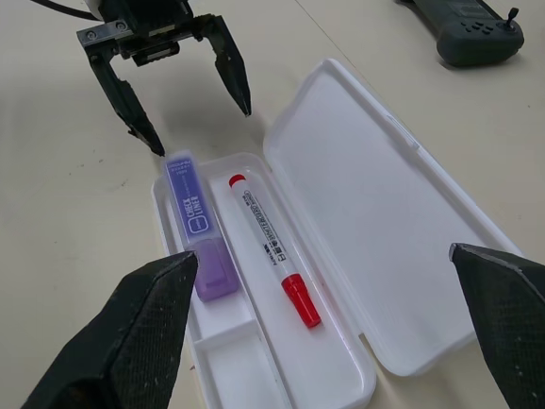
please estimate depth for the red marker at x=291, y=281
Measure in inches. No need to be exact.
9 in
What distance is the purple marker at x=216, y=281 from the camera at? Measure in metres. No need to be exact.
0.23 m
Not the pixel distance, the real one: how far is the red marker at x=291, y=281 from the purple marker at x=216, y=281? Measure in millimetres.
46 mm
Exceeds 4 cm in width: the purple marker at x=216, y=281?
No
